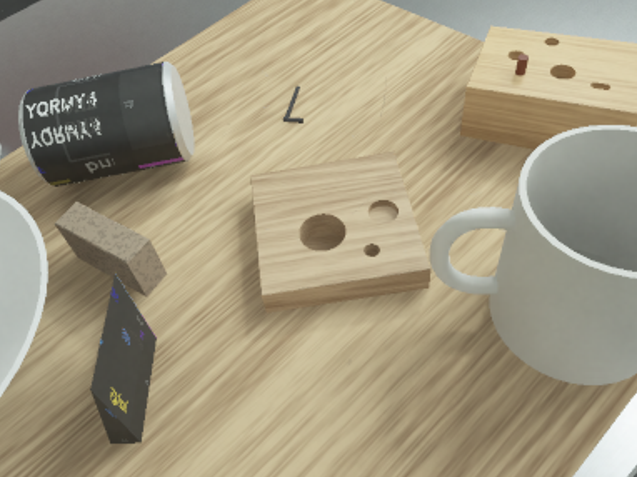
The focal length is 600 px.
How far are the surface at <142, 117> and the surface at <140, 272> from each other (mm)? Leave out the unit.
109
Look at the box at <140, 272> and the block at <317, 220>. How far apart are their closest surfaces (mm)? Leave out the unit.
63
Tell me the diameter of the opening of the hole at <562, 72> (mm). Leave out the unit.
16
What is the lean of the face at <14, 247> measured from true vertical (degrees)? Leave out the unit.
45
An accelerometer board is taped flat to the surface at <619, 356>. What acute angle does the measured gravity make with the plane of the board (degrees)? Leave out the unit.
0
